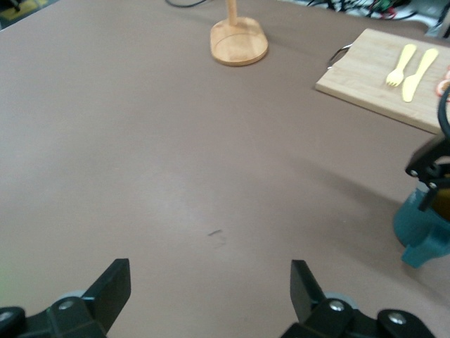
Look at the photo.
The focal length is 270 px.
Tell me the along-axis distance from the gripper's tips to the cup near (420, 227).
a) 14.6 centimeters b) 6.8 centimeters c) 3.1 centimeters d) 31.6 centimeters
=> a
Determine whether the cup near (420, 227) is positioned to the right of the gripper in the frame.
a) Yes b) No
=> a
